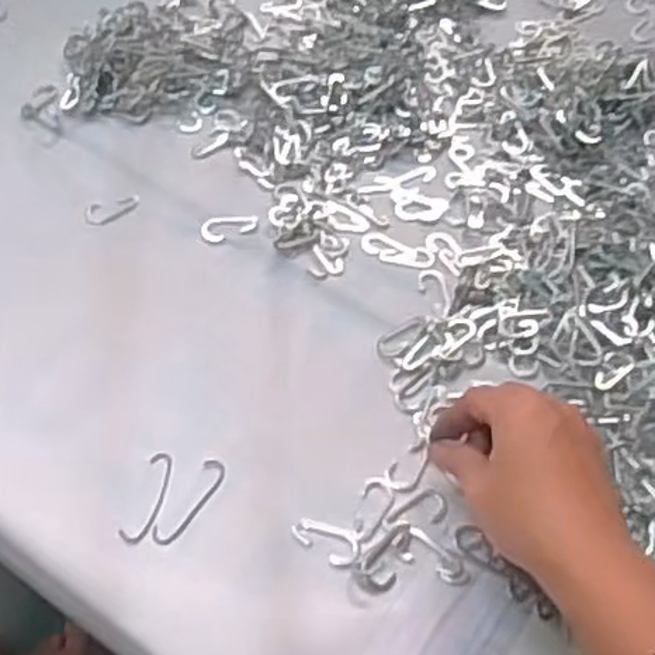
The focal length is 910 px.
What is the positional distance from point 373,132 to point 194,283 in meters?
0.191

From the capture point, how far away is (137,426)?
511 millimetres

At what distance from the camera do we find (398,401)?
0.539 m

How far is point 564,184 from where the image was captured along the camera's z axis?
658 mm

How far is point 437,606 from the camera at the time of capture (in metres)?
0.471

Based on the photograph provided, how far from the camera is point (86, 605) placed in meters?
0.455

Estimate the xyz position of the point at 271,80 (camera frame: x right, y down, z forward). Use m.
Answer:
(-0.042, -0.188, 0.683)

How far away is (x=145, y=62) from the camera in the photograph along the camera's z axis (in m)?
0.671

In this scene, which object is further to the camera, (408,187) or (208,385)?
(408,187)

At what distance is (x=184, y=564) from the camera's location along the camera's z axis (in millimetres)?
471

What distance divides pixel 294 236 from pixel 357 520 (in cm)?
20.0

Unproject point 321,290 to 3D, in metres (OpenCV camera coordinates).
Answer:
(-0.004, -0.024, 0.579)

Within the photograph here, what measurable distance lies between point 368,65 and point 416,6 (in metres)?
0.105

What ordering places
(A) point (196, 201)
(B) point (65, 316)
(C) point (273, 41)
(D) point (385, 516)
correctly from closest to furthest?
1. (D) point (385, 516)
2. (B) point (65, 316)
3. (A) point (196, 201)
4. (C) point (273, 41)

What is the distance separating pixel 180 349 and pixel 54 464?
0.322 ft

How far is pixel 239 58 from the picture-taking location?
687 mm

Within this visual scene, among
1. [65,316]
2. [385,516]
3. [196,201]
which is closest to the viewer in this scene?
[385,516]

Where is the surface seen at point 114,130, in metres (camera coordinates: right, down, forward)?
(-0.156, -0.145, 0.654)

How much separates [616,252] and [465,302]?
0.111m

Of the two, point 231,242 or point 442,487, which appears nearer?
point 442,487

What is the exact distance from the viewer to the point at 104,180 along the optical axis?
0.623 m

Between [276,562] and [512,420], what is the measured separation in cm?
14.3

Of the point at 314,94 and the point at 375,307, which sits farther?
the point at 314,94
